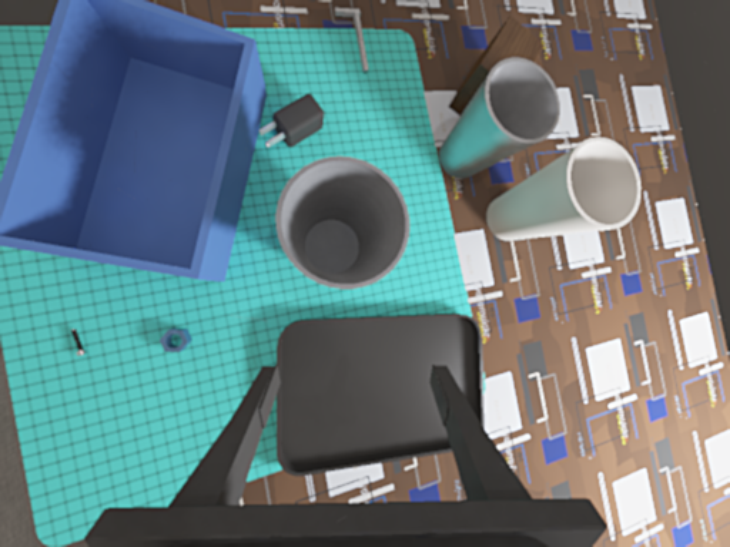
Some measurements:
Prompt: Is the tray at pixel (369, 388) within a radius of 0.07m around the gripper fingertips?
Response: No.

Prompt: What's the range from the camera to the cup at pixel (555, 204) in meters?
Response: 0.221

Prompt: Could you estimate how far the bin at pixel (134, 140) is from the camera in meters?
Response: 0.239

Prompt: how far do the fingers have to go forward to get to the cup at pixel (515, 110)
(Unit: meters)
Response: 0.209

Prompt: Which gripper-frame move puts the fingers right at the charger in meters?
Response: left by 0.055, then up by 0.114, then forward by 0.198

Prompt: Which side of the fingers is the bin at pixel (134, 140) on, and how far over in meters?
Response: left by 0.200

